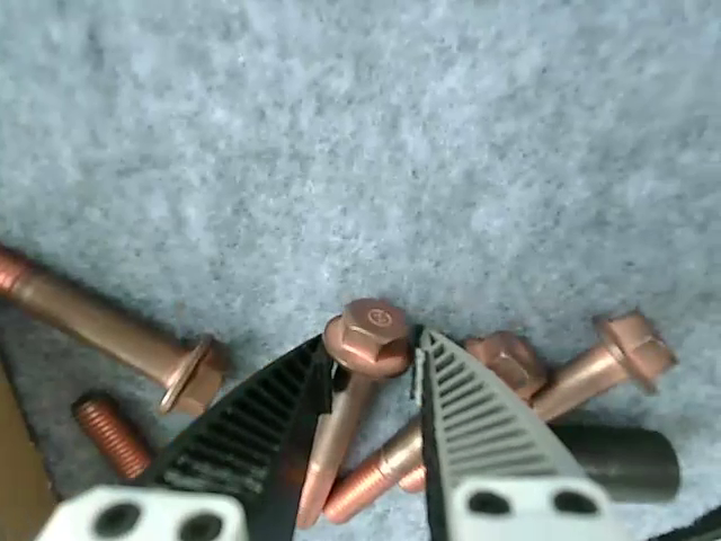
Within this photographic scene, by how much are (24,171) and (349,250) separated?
0.227 feet

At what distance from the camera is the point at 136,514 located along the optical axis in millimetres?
74

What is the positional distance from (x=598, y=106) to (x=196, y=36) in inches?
3.01

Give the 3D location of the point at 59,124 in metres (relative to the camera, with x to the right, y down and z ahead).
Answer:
(-0.059, -0.029, 0.101)

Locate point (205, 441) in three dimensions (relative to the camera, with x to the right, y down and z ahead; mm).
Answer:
(-27, 30, 91)

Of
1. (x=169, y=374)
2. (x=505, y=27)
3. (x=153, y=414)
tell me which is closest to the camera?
(x=505, y=27)

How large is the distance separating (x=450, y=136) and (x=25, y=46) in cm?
8.2

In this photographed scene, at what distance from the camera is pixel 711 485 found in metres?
0.14

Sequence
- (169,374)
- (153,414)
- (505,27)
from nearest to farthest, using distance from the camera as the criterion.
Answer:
(505,27)
(169,374)
(153,414)

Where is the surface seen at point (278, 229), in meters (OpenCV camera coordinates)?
(-0.017, -0.009, 0.110)

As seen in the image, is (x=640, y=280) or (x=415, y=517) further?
(x=415, y=517)

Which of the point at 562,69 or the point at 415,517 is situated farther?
the point at 415,517

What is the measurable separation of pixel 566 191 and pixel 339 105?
49 mm

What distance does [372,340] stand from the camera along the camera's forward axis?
0.342 ft

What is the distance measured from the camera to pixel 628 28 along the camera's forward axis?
92 millimetres

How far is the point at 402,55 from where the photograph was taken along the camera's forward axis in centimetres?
9.4

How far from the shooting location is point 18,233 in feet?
0.36

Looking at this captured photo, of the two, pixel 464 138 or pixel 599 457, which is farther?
pixel 599 457

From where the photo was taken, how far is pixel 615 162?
0.10m

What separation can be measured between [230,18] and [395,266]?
5.8cm

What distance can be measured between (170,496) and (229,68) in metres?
0.07

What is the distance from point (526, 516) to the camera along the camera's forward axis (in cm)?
7.2

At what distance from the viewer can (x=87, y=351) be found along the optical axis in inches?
4.92
